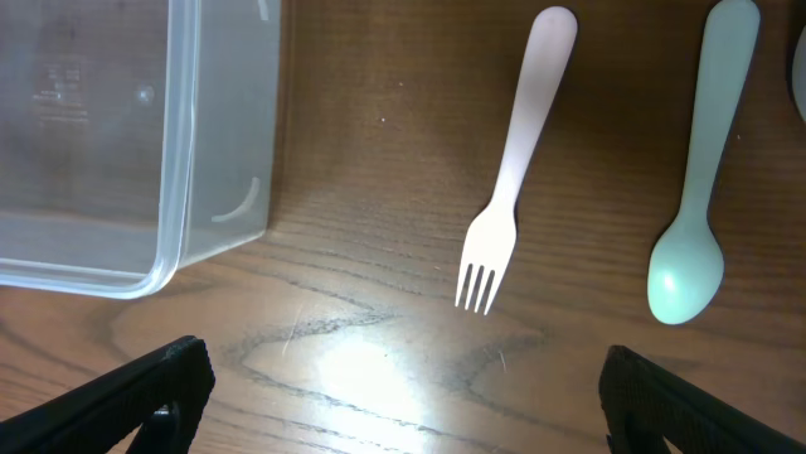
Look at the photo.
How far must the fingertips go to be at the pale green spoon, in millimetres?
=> 179 mm.
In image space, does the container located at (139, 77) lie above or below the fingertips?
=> Above.
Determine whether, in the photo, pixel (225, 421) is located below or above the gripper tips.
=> Below.
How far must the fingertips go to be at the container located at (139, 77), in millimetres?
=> 247 mm.
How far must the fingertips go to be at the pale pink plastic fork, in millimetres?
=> 138 mm.
